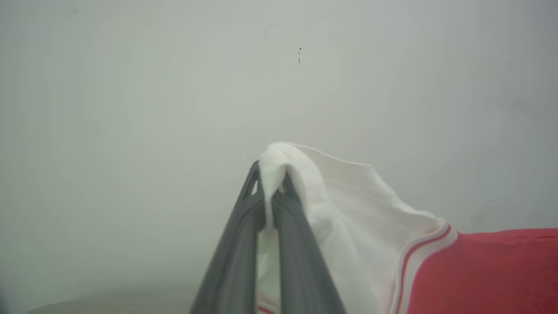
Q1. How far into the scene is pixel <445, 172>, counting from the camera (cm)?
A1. Roughly 61.4 cm.

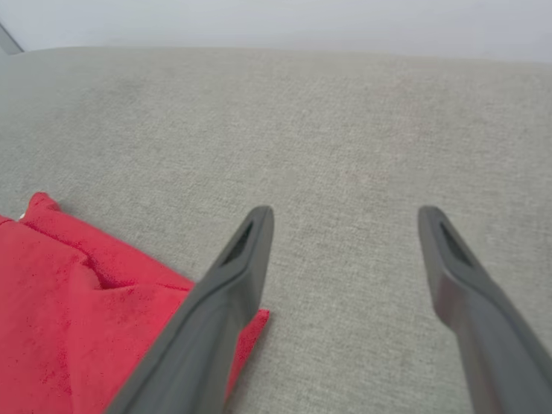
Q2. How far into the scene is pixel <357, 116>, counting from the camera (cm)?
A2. Roughly 29.8 cm.

